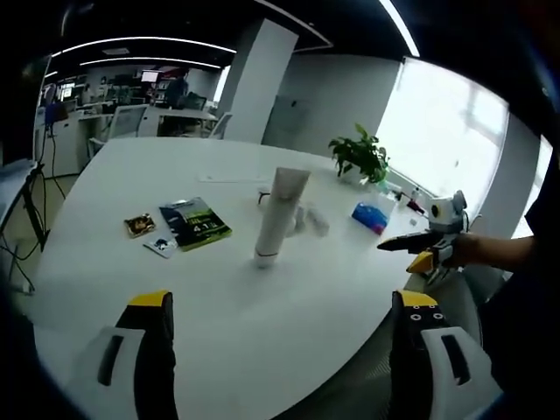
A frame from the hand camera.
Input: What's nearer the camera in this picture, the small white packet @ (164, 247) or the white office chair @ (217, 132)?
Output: the small white packet
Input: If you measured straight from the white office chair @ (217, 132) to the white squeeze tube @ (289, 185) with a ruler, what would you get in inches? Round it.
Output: 78 inches
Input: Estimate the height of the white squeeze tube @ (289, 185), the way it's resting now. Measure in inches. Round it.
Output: 7 inches
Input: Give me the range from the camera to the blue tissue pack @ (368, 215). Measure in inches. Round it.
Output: 24 inches
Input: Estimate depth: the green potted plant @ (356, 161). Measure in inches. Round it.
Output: 39 inches
